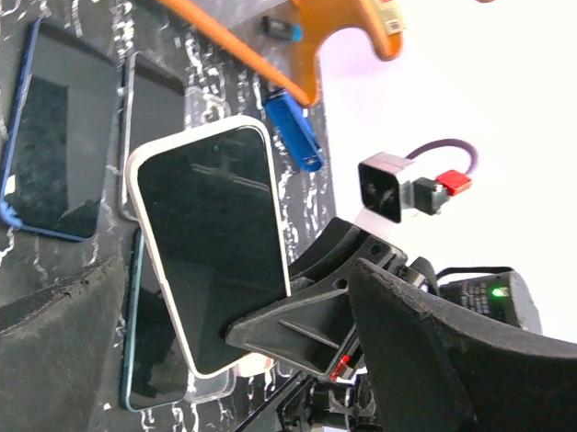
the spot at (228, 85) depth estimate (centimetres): 47.9
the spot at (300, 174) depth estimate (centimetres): 66.3
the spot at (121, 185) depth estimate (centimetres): 30.4
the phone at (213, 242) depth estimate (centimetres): 20.5
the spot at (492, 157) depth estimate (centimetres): 74.1
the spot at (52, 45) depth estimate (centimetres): 25.8
